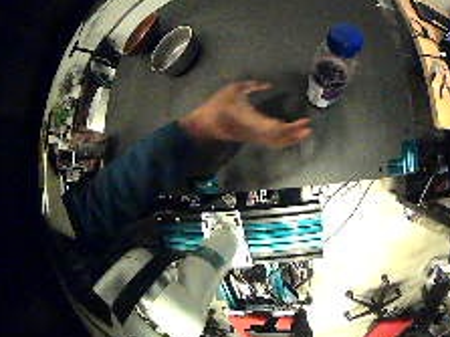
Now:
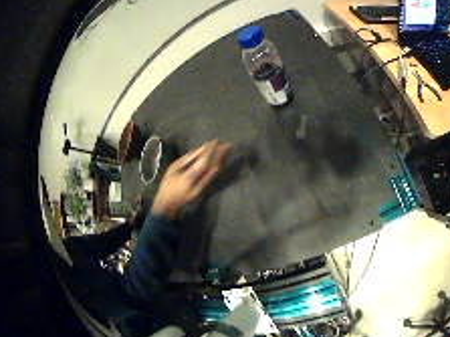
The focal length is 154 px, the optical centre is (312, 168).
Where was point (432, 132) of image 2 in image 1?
[440, 122]
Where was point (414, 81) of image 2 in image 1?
[440, 80]
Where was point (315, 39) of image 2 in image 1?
[376, 10]
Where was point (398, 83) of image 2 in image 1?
[428, 75]
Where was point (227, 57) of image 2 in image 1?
out of view
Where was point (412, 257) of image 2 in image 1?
[371, 234]
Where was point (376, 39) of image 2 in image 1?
[423, 34]
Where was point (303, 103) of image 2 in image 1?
hidden
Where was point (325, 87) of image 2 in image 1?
[374, 48]
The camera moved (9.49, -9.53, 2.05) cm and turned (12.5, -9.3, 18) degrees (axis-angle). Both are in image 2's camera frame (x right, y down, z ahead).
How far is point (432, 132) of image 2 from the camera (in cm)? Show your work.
Same point in image 1: (440, 122)
Lens distortion: too large to triangulate
Depth by eye: about 33.0 cm
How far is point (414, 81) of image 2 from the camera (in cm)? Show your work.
Same point in image 1: (440, 80)
Lens distortion: too large to triangulate
Depth by eye: about 36.2 cm
